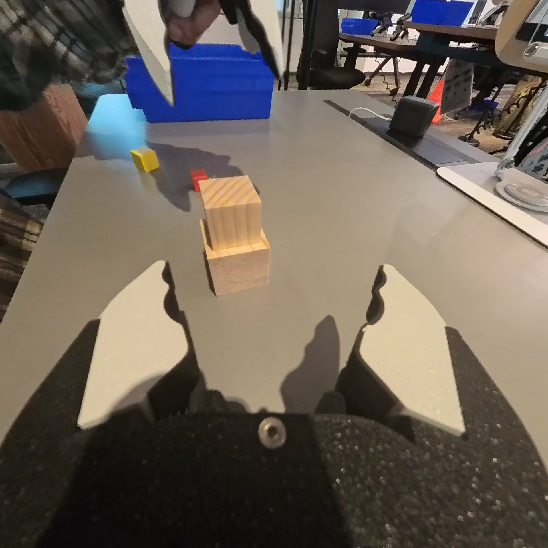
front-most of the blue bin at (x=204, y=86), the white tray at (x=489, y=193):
white tray
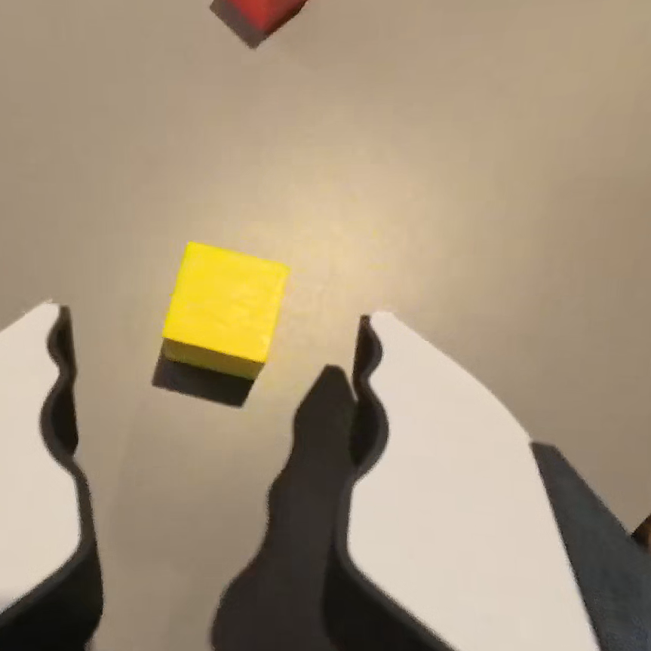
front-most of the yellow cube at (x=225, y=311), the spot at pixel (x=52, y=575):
spot at pixel (x=52, y=575)
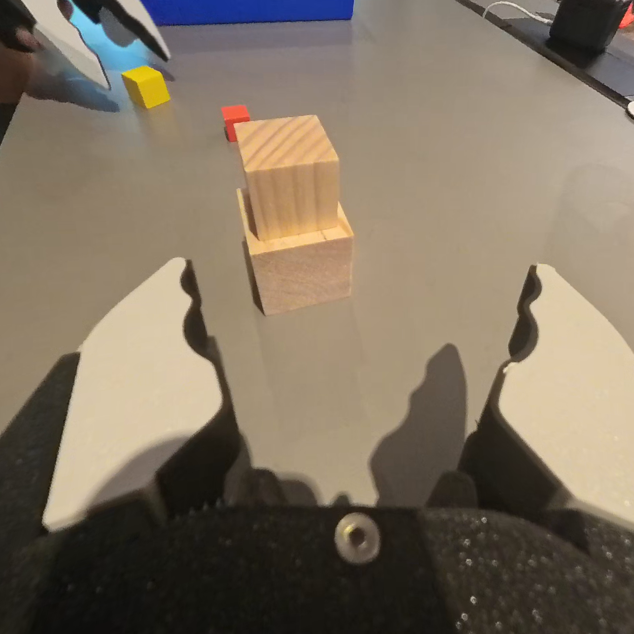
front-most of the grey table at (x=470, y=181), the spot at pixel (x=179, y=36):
grey table at (x=470, y=181)
